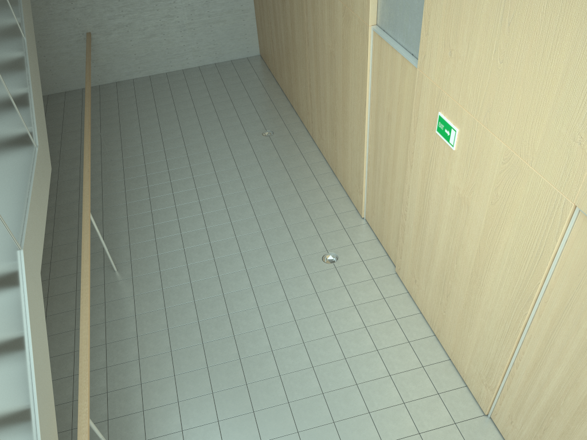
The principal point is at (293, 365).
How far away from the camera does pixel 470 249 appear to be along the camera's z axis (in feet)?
12.0

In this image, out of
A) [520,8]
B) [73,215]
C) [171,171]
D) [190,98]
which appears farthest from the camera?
[190,98]

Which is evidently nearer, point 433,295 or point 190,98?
point 433,295

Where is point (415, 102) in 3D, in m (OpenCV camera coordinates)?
(0.99, -2.12, 3.93)

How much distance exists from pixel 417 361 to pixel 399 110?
2.25 metres

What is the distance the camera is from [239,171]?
22.8 ft

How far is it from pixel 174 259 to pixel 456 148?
347cm

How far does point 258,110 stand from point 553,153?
6640mm

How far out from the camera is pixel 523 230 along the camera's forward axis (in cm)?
301

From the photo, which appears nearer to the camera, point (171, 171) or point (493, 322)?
point (493, 322)

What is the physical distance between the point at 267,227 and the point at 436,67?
2.92 m

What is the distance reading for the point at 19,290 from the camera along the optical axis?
318 centimetres

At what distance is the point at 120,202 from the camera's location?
21.9 ft

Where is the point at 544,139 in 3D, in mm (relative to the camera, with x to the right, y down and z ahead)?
(1358, -1225, 2637)

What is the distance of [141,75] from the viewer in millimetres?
9403

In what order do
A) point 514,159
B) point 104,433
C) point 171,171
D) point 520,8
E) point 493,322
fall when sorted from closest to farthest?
point 520,8, point 514,159, point 493,322, point 104,433, point 171,171

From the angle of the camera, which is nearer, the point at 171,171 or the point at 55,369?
the point at 55,369

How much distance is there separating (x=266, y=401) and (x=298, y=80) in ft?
17.8

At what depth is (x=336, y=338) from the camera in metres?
4.81

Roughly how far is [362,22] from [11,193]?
348 centimetres

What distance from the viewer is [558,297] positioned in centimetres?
290

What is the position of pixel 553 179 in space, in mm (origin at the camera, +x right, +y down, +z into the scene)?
(1412, -1011, 2645)

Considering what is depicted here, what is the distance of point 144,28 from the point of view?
29.1ft
